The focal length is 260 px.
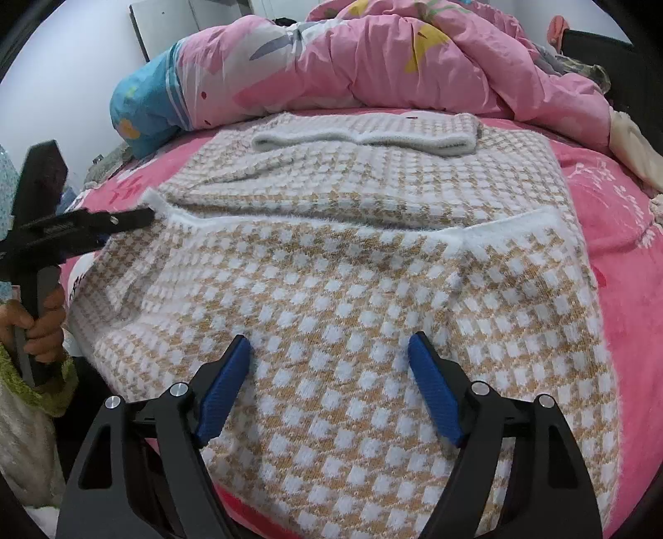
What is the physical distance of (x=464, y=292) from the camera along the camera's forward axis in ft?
0.383

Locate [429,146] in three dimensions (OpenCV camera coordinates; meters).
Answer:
(0.092, -0.116, 0.198)

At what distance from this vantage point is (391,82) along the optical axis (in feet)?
1.160

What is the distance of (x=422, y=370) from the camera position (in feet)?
0.312

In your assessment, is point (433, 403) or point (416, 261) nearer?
point (433, 403)

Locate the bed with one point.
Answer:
(621, 232)

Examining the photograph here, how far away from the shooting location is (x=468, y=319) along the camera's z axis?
0.110 m

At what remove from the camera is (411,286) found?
0.125 m

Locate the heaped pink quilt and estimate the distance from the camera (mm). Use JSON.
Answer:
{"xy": [394, 62], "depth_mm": 322}

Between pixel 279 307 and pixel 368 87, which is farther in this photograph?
pixel 368 87

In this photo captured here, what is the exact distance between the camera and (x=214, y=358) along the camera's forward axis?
0.117m

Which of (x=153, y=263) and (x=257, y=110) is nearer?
(x=153, y=263)

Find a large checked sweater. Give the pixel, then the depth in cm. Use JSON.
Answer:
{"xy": [373, 290], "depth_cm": 13.0}

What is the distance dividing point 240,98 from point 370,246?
535 millimetres

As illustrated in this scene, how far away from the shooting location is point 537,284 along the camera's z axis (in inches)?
3.79

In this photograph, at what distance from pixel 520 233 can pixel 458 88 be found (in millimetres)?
372

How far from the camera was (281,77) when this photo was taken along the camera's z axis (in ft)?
1.249

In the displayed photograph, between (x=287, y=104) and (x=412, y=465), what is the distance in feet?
1.926

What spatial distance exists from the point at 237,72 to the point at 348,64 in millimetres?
234

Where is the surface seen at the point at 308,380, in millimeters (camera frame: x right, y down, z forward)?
(-9, 47, 108)
